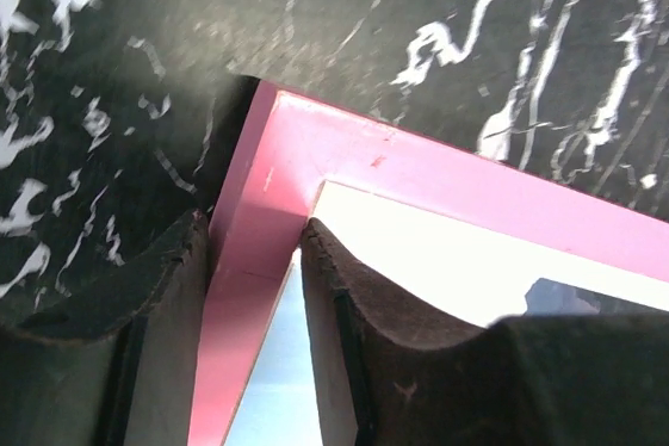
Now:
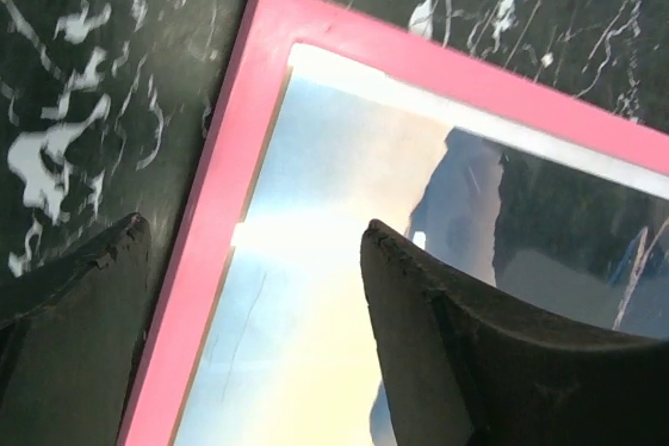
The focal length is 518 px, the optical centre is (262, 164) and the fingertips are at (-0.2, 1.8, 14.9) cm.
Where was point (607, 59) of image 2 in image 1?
out of view
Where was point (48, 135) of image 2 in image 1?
out of view
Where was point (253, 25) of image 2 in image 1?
[261, 150]
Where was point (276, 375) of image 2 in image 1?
out of view
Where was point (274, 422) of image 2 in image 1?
out of view
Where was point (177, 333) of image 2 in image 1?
out of view
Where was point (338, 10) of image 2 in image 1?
[383, 128]
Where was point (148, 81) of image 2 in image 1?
[107, 223]
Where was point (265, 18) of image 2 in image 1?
[279, 141]
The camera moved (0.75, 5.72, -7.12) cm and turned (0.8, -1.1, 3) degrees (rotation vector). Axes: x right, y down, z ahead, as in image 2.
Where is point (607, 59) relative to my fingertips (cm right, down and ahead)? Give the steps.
Match in image 1: out of view, so can't triangulate
Depth by eye ~ 28.5 cm
Right of the camera ~ 19.3 cm
Down from the camera ~ -5.9 cm
Offset = (right, down, depth) - fingertips = (19.3, -5.9, 28.5) - (-0.2, 1.8, 14.9) = (19.5, -7.7, 13.6) cm
Between the fingers? no
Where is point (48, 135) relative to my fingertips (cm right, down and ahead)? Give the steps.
Match in image 1: out of view, so can't triangulate
Depth by eye ~ 21.8 cm
Right of the camera = (x - centre x) * depth / focal length = (48 - 262) * 21.8 / 518 = -9.0 cm
Down from the camera = (y - centre y) * depth / focal length = (135 - 164) * 21.8 / 518 = -1.2 cm
Offset = (right, down, depth) - fingertips = (-9.0, -1.2, 21.8) - (-0.2, 1.8, 14.9) = (-8.8, -3.0, 6.9) cm
Between the fingers? no
